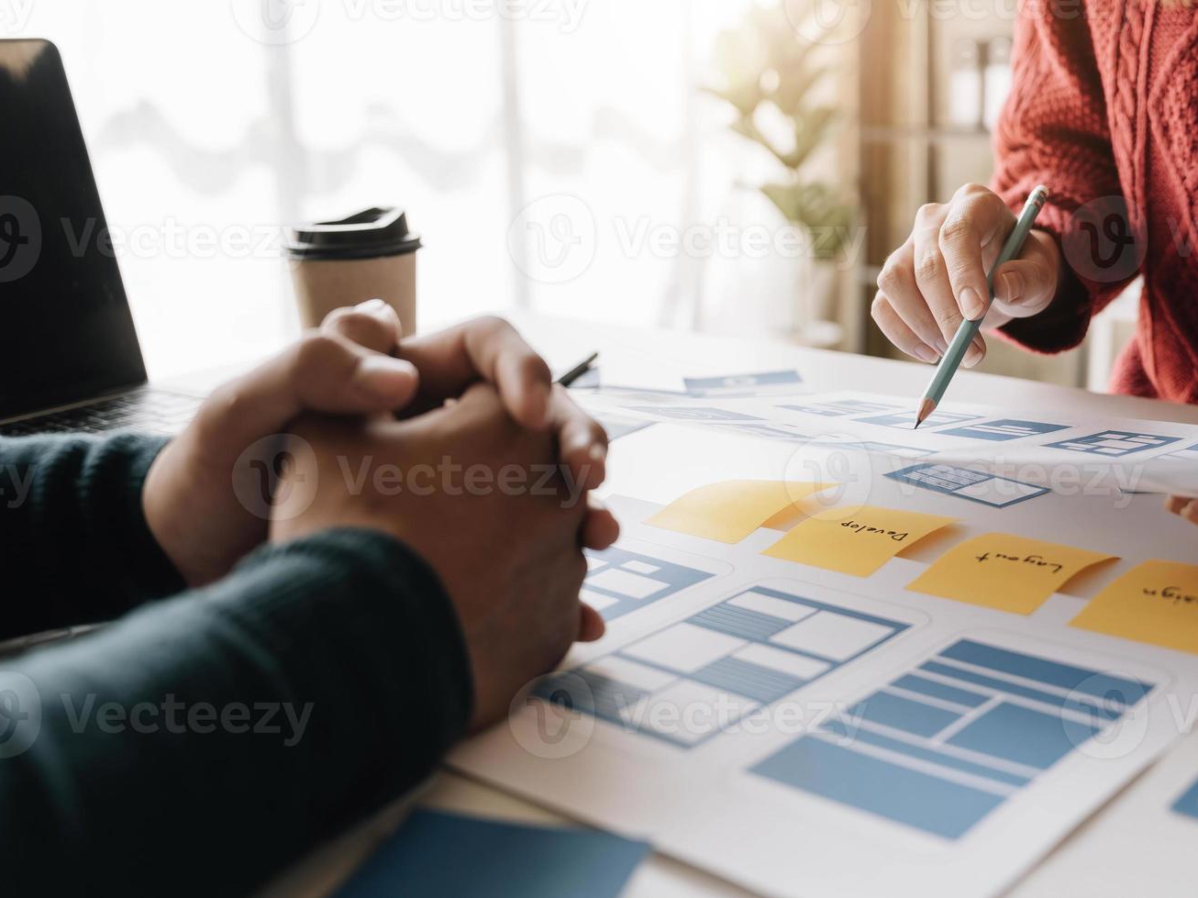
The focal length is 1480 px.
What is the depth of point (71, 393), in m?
0.883
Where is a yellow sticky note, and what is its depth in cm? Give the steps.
Location: (1004, 572)
Edges: (907, 584), (1116, 558)
Size in the image = √((1116 - 907)² + (584 - 558)²) = 211 px
Physical size ≈ 8.7 cm
Distance from the camera = focal length · physical size / size in the image = 1480 · 8.7 / 211 = 61.0 cm
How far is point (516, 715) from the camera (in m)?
0.525
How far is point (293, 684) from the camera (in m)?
0.454
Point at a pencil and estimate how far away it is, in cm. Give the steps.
Location: (978, 322)
Edges: (915, 428), (1044, 185)
Size in the image = √((1044 - 915)² + (428 - 185)²) = 275 px
Physical size ≈ 14.2 cm
Distance from the camera = focal length · physical size / size in the image = 1480 · 14.2 / 275 = 76.4 cm
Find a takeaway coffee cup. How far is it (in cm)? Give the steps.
Location: (353, 265)
Edges: (291, 273), (418, 250)
Size in the image = √((418 - 291)² + (273 - 250)²) = 129 px
Physical size ≈ 7.8 cm
Distance from the camera = focal length · physical size / size in the image = 1480 · 7.8 / 129 = 89.5 cm
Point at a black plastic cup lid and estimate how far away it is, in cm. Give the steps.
Location: (355, 236)
Edges: (283, 247), (418, 234)
Size in the image = √((418 - 283)² + (247 - 234)²) = 136 px
Physical size ≈ 8.2 cm
Distance from the camera = focal length · physical size / size in the image = 1480 · 8.2 / 136 = 89.2 cm
